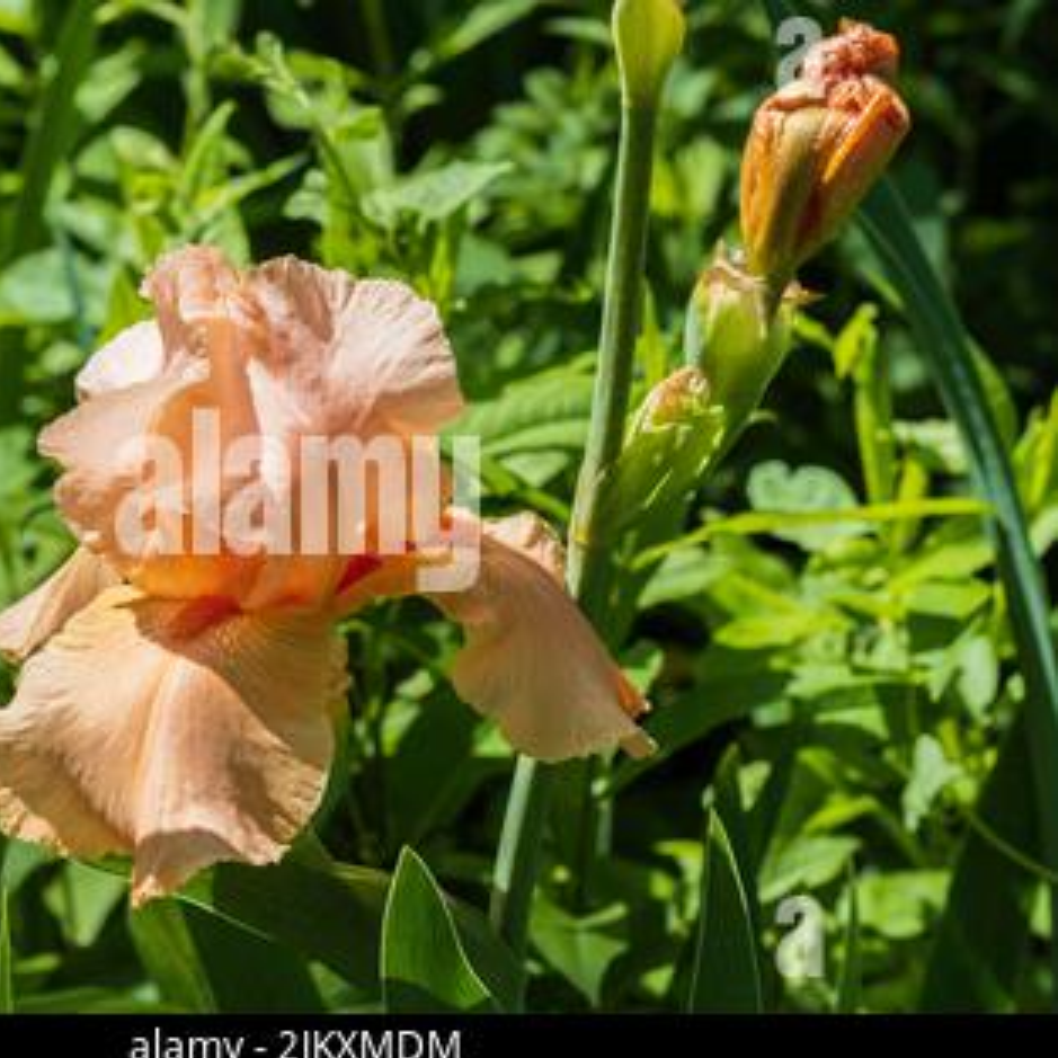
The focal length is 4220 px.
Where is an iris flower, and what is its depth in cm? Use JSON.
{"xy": [251, 620], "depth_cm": 77.5}
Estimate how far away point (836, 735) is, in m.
1.006
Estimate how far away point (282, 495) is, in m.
0.764
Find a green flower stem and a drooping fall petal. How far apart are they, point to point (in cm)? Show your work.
Green flower stem: at (586, 508), depth ≈ 80.3 cm
Drooping fall petal: at (163, 735), depth ≈ 75.2 cm
Difference in the image plane ≈ 8.9 cm
Depth difference = 80.3 - 75.2 = 5.1 cm
Total distance = √(difference in the image plane² + depth difference²) = √(8.9² + 5.1²) = 10.3 cm
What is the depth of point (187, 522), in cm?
76.8
